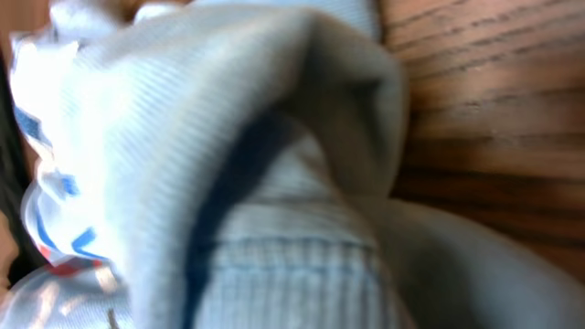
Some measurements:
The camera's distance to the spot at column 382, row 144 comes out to 8 cm.
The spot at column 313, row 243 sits 5 cm from the camera.
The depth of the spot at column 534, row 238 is 7 cm.
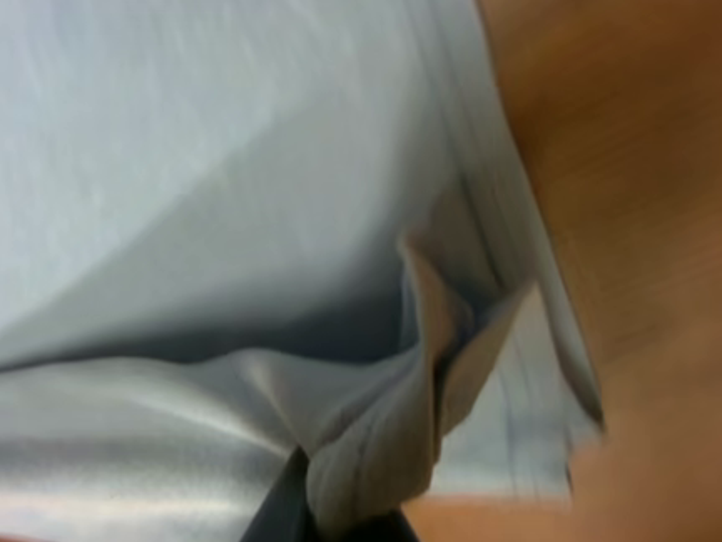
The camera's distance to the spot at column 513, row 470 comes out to 18 cm.
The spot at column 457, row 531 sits 20 cm from the camera.
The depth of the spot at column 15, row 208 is 18 cm.
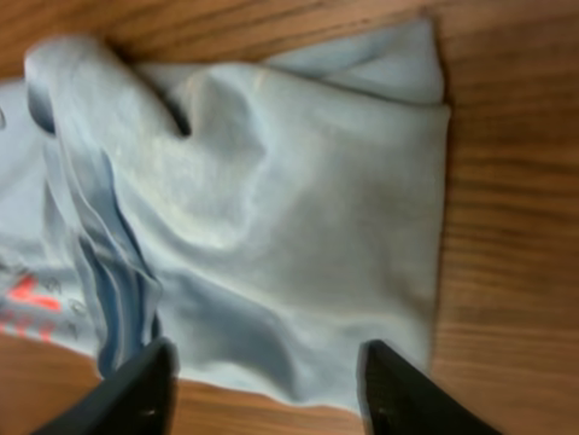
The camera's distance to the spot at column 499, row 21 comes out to 13 cm.
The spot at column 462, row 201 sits 16 cm from the camera.
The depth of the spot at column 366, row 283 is 18 cm.
